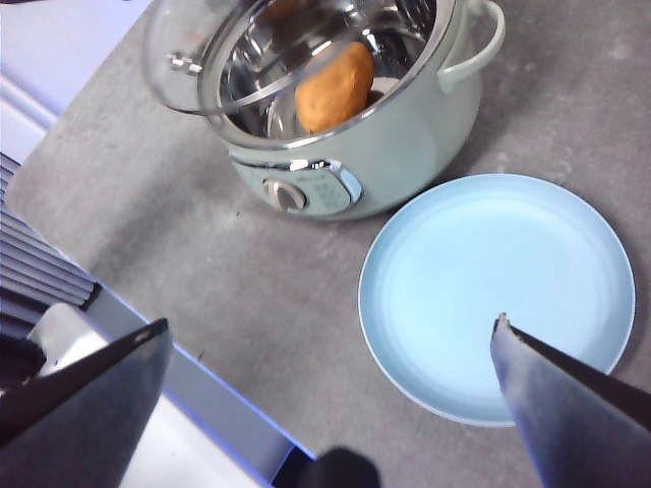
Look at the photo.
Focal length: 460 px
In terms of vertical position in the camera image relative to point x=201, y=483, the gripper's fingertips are further up.
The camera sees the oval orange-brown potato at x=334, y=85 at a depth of 402 mm.
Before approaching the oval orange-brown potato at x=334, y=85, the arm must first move 1 mm right and 55 mm up.
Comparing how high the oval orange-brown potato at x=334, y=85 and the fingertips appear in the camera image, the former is higher.
